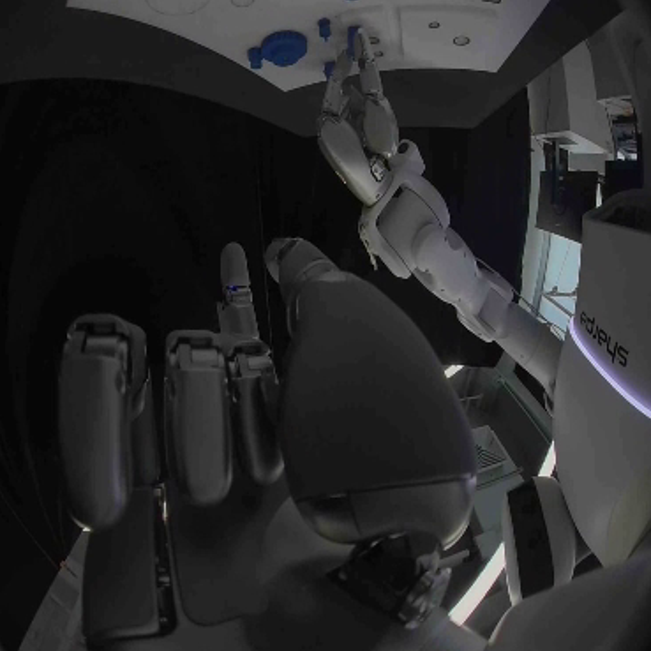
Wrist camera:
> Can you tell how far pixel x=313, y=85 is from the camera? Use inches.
It's roughly 14 inches from the lens.
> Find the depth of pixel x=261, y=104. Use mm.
I'd estimate 424 millimeters.
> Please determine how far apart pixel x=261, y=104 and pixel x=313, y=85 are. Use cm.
13 centimeters
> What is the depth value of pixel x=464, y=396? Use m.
About 2.83 meters from the camera.
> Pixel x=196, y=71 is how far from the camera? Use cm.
I'd say 23 centimeters.
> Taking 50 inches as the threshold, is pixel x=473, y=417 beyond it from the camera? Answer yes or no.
yes
